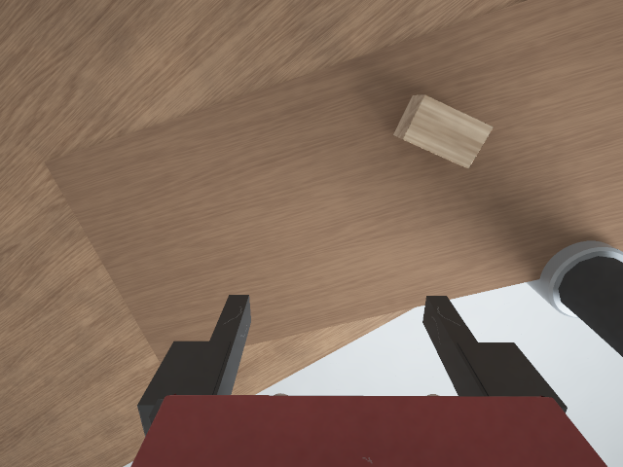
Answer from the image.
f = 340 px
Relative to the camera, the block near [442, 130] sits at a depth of 297mm.
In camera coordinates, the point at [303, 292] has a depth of 411mm.
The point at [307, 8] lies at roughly 305mm from the camera.
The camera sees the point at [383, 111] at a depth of 333mm.
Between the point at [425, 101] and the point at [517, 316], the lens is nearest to the point at [425, 101].
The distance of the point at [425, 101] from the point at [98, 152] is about 329mm.
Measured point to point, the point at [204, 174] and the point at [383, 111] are 195mm apart.
